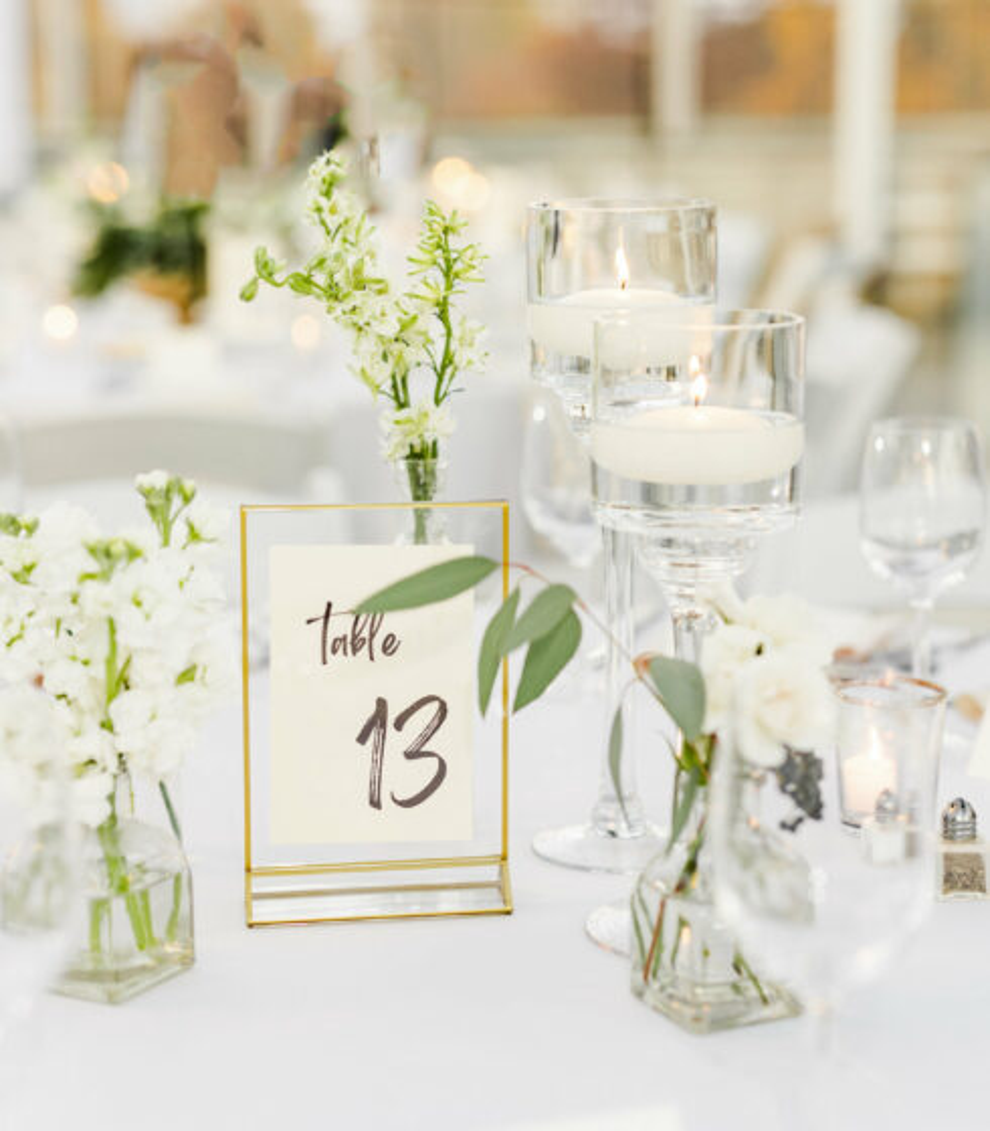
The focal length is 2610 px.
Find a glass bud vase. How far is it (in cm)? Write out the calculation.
Pixel: (694, 942)
Edge pixels: (679, 796), (724, 1029)
Apparent size = sqrt((724 - 679)**2 + (1029 - 796)**2) = 237 px
Actual size ~ 10.6 cm
Distance from the camera = focal length * actual size / apparent size = 2610 * 10.6 / 237 = 116.7 cm
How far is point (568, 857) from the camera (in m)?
1.362
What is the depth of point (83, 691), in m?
1.173
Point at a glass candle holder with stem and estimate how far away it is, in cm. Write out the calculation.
Pixel: (558, 350)
Edge pixels: (607, 198), (607, 871)
Apparent size = 871 - 198 = 673 px
Actual size ~ 35.0 cm
Distance from the camera = focal length * actual size / apparent size = 2610 * 35.0 / 673 = 135.7 cm
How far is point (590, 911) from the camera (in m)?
1.295
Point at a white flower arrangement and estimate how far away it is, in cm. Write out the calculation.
Pixel: (390, 312)
Edge pixels: (314, 162), (451, 429)
Apparent size = sqrt((451 - 314)**2 + (429 - 162)**2) = 300 px
Actual size ~ 14.5 cm
Distance from the camera = focal length * actual size / apparent size = 2610 * 14.5 / 300 = 126.2 cm
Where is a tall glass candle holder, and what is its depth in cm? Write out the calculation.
Pixel: (691, 538)
Edge pixels: (679, 1016), (698, 314)
Apparent size = sqrt((698 - 679)**2 + (1016 - 314)**2) = 702 px
Actual size ~ 33.4 cm
Distance from the camera = focal length * actual size / apparent size = 2610 * 33.4 / 702 = 124.2 cm
